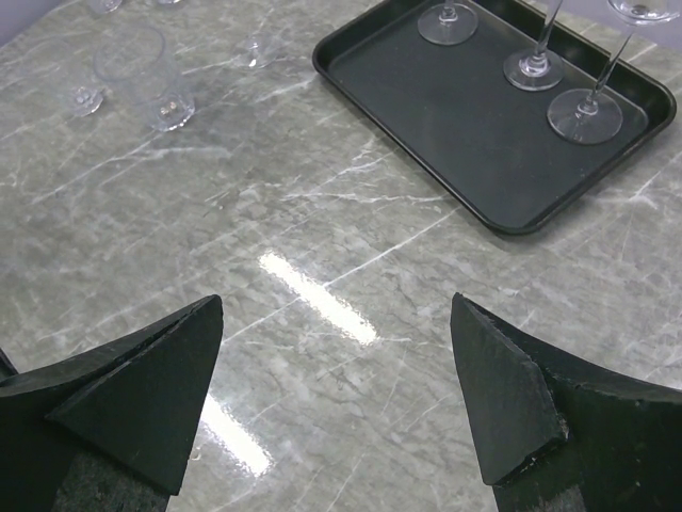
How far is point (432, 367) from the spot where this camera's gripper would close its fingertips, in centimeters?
23.6

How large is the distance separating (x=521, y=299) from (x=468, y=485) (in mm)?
160

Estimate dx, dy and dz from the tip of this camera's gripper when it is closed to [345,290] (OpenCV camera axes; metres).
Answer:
(0.002, 0.016, 0.248)

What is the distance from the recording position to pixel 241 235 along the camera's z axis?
439 mm

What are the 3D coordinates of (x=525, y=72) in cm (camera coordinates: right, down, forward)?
(20.0, -20.5, 46.9)

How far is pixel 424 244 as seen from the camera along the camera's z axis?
40.6cm

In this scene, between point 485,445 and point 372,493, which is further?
point 372,493

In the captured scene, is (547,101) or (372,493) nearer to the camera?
(372,493)

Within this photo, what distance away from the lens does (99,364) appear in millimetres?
84

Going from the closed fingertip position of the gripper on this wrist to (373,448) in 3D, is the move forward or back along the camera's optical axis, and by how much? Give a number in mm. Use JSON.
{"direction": "forward", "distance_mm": 189}

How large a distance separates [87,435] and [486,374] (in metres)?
0.088

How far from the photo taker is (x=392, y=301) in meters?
0.387

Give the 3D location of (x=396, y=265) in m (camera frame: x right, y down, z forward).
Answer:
(0.046, 0.011, 0.401)

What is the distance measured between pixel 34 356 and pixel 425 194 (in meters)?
0.427

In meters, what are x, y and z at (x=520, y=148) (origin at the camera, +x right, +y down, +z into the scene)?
(0.179, -0.109, 0.434)

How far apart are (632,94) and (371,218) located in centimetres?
30.4

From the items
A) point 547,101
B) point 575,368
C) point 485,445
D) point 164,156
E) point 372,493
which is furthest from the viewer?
point 164,156

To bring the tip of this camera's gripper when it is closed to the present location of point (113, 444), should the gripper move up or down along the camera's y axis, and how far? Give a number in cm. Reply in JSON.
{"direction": "down", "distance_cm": 1.9}

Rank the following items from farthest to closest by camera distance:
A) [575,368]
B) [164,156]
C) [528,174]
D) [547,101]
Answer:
[164,156], [547,101], [528,174], [575,368]

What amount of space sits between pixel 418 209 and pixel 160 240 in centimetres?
27.7

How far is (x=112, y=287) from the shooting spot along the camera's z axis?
1.429 ft

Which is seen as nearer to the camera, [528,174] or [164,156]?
[528,174]

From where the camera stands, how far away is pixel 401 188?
0.435 m

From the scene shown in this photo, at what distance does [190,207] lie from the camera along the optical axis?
0.463m

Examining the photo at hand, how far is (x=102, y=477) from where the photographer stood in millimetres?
79

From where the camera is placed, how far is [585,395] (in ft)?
0.206

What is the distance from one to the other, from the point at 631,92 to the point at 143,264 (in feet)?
1.786
